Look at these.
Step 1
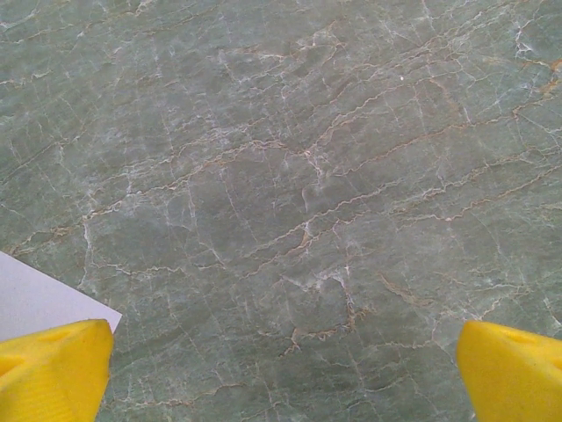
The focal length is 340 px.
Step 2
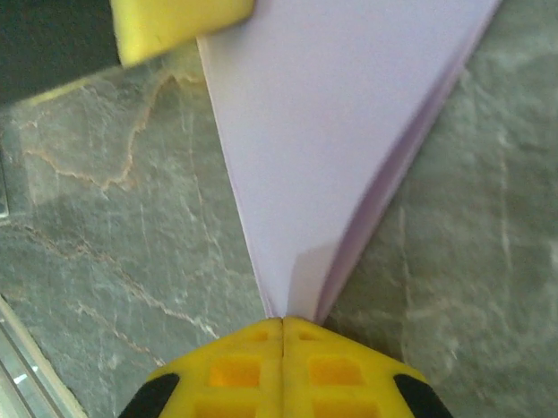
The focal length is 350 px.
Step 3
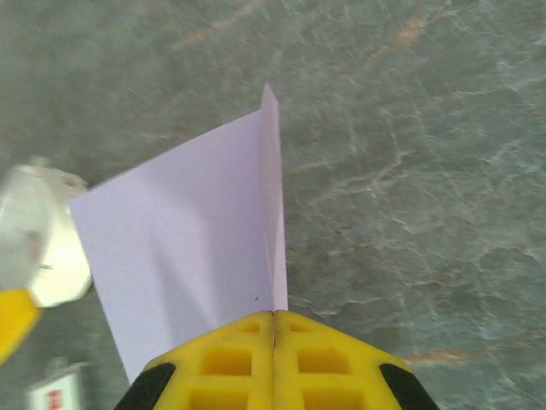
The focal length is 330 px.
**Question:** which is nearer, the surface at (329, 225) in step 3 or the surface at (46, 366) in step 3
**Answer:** Going with the surface at (329, 225) in step 3.

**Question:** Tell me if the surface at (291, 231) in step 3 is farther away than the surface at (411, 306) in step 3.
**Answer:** Yes.

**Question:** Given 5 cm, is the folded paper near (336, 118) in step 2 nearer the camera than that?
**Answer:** No.

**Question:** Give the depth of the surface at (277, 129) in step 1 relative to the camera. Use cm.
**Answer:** The surface at (277, 129) in step 1 sits about 21 cm away.

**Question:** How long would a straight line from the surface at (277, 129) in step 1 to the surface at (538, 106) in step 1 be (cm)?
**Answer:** roughly 15 cm

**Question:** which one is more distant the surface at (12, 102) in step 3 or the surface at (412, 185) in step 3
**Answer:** I'd go with the surface at (12, 102) in step 3.

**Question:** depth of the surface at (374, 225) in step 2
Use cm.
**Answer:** Estimated at 8 cm.

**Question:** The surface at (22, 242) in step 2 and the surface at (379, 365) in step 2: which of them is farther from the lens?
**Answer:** The surface at (22, 242) in step 2.

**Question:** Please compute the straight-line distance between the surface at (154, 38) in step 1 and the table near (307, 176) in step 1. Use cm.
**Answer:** My estimate is 16 cm.

